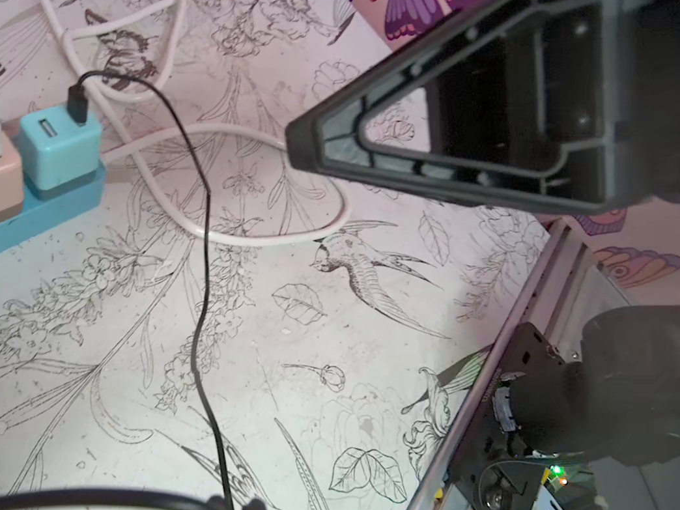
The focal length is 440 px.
Q: In the actual world, the spot at (476, 165) is how far from the spot at (672, 429)?
A: 28.2 cm
Q: Determine the distance from the spot at (445, 417) to the spot at (273, 159).
A: I'd say 25.9 cm.
Q: Find the distance between the spot at (520, 192) and the spot at (116, 15).
A: It comes to 39.2 cm.
Q: In this picture, how far from the camera is the spot at (520, 192)?
A: I'd say 14.1 cm.
Q: Along the viewing direction, how far away is the spot at (647, 425)?
A: Close to 33.3 cm.
Q: Is the spot at (476, 165) further back in the scene than the spot at (116, 15)? True or false?
A: False.
Q: If I'm looking through this camera, how far away is the spot at (672, 429)?
A: 32.9 cm or so.
Q: Please report the distance between the lens and the spot at (445, 417).
A: Somewhere near 39.6 cm.
